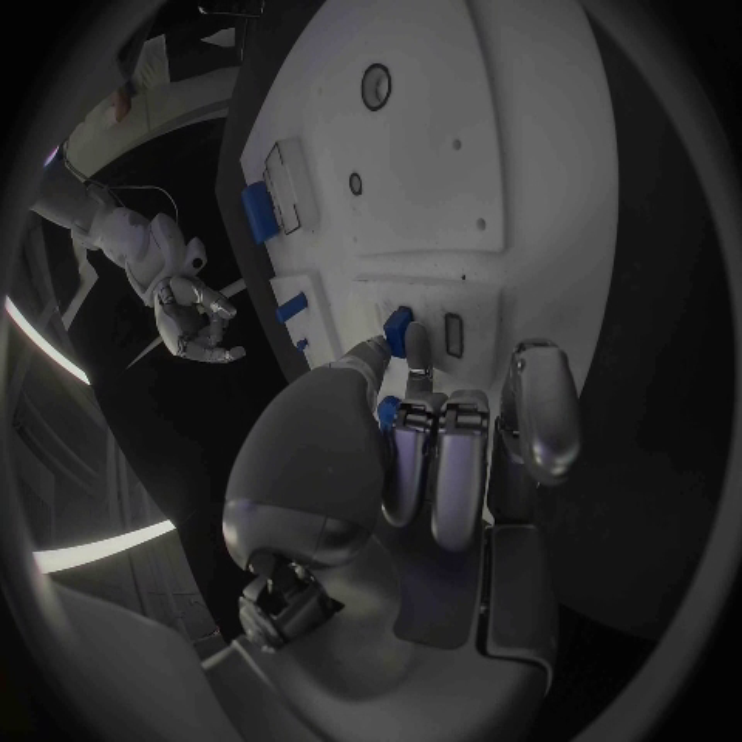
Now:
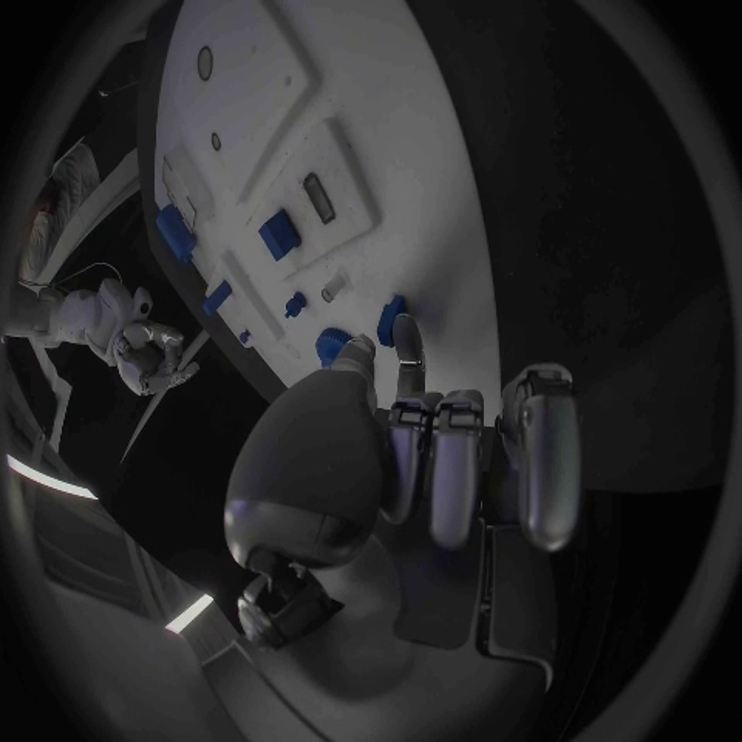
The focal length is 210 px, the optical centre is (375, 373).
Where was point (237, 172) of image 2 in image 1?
[371, 234]
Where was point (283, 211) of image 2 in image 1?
[411, 311]
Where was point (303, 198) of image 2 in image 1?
[438, 322]
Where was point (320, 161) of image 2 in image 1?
[472, 316]
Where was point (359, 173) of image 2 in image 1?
[496, 344]
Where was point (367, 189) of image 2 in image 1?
[496, 357]
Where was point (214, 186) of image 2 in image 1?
[327, 209]
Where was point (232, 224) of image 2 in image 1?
[334, 257]
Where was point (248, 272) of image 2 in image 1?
[332, 303]
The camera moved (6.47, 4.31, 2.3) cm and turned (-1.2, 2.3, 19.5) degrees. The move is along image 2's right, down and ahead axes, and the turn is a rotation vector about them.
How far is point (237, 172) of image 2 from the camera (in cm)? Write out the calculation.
In image 1: (371, 234)
Lens distortion: too large to triangulate
Estimated depth ≈ 10.3 cm
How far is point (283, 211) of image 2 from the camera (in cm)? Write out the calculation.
In image 1: (411, 311)
Lens distortion: too large to triangulate
Estimated depth ≈ 11.3 cm
